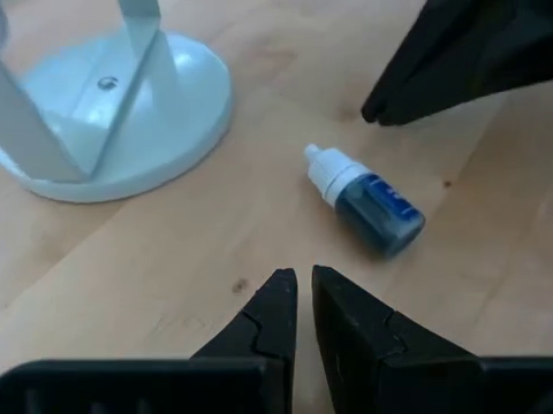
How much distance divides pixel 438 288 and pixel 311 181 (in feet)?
0.182

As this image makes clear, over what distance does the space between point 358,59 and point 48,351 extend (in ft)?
0.596

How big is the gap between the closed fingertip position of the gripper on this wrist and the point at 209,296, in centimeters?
3.1

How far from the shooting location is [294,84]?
0.180 metres

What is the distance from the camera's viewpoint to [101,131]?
141 millimetres

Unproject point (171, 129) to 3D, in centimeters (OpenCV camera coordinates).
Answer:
(-4.2, -3.1, 14.8)

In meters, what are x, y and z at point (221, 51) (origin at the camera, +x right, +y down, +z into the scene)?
(-0.029, -0.083, 0.198)

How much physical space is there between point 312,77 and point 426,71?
7.0 centimetres

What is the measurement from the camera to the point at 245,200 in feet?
0.459

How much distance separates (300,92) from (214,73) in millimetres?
40

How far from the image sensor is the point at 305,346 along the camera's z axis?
10.9cm

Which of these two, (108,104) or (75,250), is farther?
(108,104)

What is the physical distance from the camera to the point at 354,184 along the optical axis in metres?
0.123

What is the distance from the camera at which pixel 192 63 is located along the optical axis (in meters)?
0.173

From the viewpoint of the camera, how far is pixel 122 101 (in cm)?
15.2

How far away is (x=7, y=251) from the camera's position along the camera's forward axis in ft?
0.420

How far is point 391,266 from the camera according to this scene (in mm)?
123

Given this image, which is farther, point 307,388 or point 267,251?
point 267,251

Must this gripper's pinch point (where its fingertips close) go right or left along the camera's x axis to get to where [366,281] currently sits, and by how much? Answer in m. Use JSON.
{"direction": "right", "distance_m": 0.022}

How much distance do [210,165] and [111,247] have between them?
0.049 m

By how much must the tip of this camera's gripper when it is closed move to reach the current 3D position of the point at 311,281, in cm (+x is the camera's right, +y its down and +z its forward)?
(0.4, 0.2, 0.4)

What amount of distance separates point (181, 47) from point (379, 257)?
0.437 ft

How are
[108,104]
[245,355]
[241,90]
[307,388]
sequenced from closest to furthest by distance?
1. [245,355]
2. [307,388]
3. [108,104]
4. [241,90]

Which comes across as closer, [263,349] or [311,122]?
[263,349]

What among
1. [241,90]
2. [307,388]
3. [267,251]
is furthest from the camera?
[241,90]

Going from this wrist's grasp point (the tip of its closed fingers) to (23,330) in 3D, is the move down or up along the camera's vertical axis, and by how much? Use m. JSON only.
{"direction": "down", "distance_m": 0.018}

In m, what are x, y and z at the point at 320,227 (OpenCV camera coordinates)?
(0.016, 0.007, 0.133)
